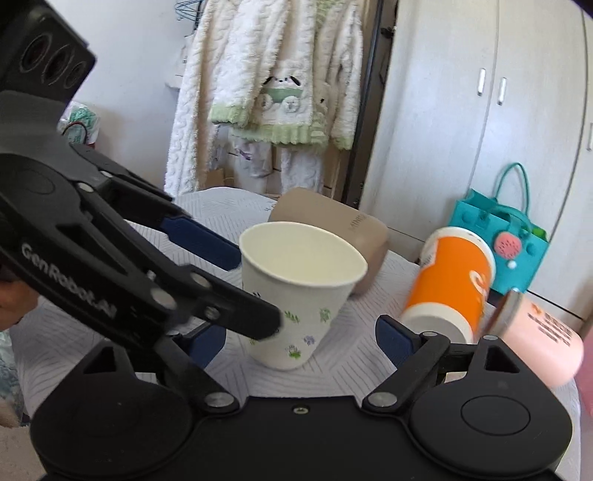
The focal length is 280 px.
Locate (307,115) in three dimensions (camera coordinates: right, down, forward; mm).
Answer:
(19, -376, 659)

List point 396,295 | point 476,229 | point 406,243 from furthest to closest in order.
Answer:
point 406,243 → point 476,229 → point 396,295

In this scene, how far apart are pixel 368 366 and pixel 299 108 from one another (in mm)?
661

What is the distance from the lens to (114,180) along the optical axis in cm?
11.7

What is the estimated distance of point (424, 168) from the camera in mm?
790

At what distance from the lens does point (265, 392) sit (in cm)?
15.4

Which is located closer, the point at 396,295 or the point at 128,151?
the point at 396,295

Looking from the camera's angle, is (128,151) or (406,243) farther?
(128,151)

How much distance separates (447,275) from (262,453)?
19.8 centimetres

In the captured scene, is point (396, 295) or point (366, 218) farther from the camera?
point (396, 295)

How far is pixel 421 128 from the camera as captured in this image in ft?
2.45

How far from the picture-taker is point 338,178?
1.13 meters

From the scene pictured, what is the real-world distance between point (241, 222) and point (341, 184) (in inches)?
35.53

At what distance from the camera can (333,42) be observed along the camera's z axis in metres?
0.65

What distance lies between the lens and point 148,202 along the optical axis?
0.455ft

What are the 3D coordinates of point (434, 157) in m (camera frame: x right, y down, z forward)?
(0.427, -0.321, 0.759)

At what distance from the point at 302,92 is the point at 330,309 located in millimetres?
665

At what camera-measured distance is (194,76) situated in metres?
0.69

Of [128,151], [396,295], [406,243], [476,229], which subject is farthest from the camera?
[128,151]

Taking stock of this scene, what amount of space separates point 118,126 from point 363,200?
114.2 cm

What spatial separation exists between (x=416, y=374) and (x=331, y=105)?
2.962 feet

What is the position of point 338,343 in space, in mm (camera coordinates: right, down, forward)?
(29, 65, 201)

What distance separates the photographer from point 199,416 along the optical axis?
52mm
